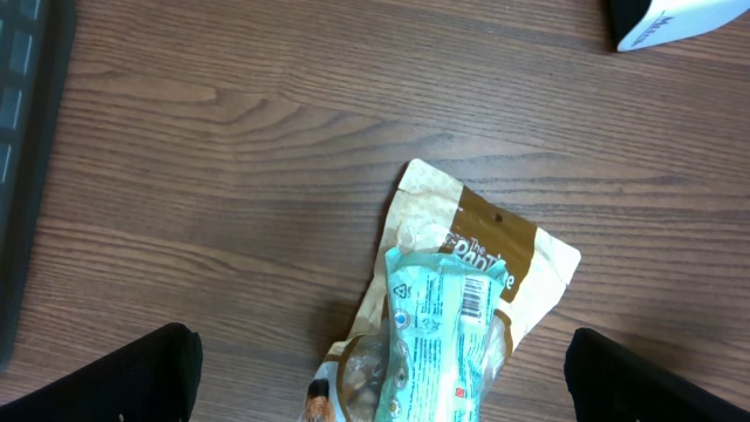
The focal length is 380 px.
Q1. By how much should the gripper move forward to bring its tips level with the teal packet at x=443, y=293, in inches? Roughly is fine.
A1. 5

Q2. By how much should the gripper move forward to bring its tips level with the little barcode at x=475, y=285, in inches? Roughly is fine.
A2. 5

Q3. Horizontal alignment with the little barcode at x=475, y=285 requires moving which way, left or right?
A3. right

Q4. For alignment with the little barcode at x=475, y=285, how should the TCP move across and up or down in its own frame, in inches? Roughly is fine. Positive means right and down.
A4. [2, 3]

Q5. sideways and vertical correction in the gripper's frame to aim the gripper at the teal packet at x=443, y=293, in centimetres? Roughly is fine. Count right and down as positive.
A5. [4, 8]

